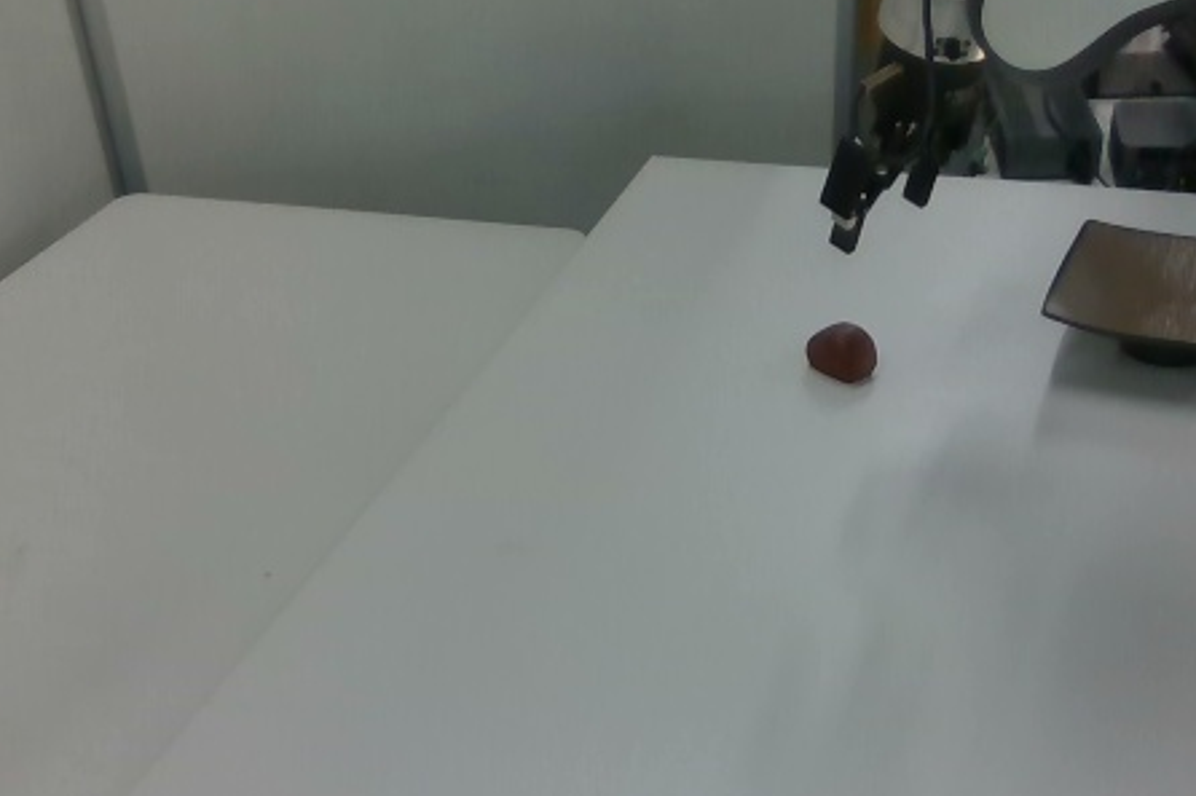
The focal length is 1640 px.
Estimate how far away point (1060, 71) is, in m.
1.00
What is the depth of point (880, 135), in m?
1.20
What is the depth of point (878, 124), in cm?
119.9
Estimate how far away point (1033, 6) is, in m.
0.98
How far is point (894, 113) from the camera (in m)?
1.18
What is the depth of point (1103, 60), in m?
0.99
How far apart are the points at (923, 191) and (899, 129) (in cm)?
11.9
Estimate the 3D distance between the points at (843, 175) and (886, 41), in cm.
9.7
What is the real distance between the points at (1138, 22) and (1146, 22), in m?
0.005
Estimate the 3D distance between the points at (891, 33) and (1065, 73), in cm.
17.5
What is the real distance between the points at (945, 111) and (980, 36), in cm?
15.9
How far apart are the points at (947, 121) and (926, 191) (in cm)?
12.2
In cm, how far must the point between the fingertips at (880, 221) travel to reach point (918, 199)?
4.3
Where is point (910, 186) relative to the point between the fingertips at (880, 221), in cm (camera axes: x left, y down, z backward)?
-2.7, -3.2, -1.6
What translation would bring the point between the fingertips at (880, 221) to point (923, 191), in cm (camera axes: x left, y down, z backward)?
-3.6, -2.6, -0.8
